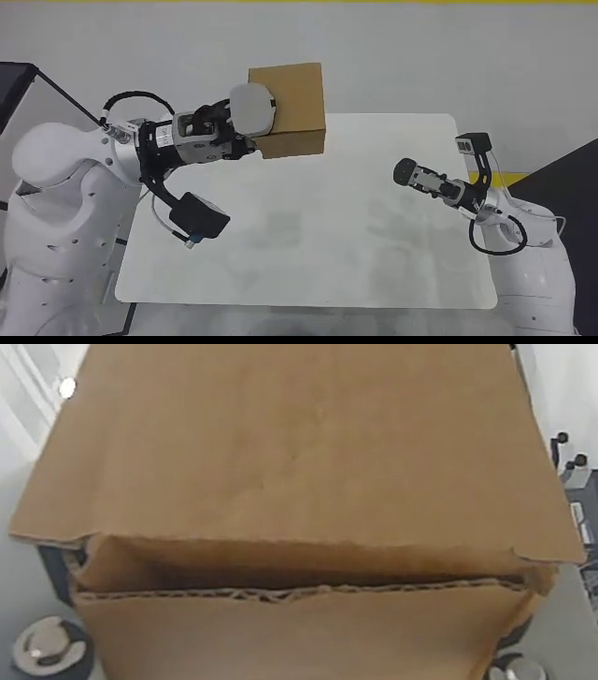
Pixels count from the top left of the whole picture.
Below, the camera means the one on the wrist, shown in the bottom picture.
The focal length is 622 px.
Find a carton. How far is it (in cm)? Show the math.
Location: (292, 439)
Edges: (15, 510), (570, 510)
Apparent size = 570 − 15 = 555 px
Physical size ≈ 8.8 cm
Distance from the camera = focal length × physical size ÷ apparent size = 622 × 8.8 ÷ 555 = 9.9 cm
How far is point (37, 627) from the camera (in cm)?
9.1
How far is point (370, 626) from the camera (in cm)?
10.1
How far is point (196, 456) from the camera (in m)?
0.10
